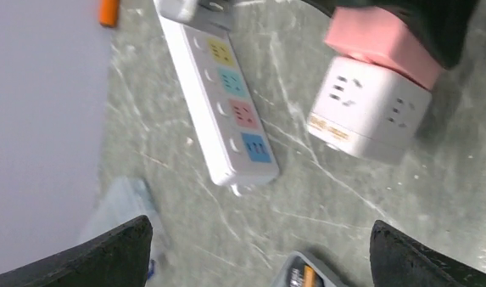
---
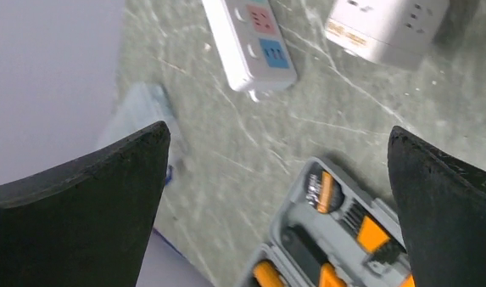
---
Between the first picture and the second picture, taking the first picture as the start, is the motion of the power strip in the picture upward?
Yes.
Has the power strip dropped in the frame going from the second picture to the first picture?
Yes.
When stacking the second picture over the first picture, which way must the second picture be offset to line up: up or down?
Down.
